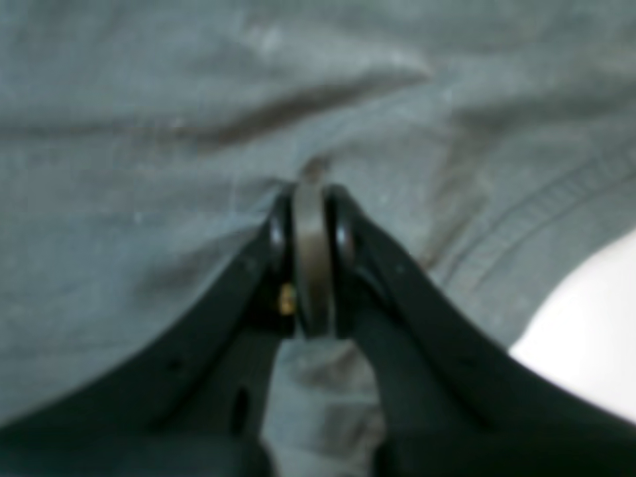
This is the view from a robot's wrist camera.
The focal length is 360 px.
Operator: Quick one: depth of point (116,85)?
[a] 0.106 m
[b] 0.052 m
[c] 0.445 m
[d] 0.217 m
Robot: a
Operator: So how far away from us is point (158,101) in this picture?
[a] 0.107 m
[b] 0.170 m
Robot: a
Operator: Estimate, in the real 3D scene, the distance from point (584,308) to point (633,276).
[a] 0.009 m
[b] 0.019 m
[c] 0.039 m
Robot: b
